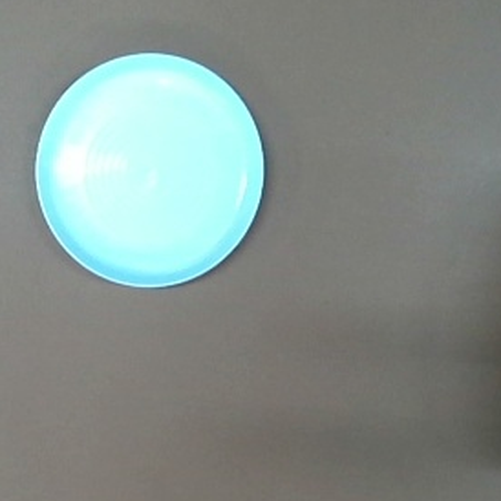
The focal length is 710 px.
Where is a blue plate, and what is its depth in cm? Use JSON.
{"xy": [150, 145], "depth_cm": 57.9}
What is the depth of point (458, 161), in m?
0.58
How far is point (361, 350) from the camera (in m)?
0.61
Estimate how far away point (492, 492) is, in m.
0.63
